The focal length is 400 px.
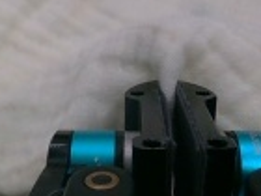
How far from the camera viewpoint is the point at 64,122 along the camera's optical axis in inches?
5.33

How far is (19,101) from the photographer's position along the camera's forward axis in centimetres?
14.1

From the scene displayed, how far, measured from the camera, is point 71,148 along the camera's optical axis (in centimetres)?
8.5

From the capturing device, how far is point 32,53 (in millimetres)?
162

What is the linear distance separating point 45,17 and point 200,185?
0.116 m

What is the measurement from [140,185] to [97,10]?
0.376 feet

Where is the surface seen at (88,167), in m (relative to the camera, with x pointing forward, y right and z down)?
(0.076, -0.008, 0.013)

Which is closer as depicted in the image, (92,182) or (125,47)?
(92,182)

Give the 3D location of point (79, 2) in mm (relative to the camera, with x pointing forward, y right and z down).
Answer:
(179, -23, -42)

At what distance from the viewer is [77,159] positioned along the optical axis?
84 millimetres

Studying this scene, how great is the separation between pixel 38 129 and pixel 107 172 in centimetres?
6.6

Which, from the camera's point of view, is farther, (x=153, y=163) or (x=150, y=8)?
(x=150, y=8)

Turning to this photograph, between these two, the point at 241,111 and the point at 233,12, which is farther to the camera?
the point at 233,12

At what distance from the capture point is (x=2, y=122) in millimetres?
133

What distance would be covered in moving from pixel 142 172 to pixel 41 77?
8.5 centimetres

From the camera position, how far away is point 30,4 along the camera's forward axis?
172 millimetres

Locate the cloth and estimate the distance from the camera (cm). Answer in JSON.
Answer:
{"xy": [12, 14], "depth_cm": 16.8}

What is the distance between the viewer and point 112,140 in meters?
0.086
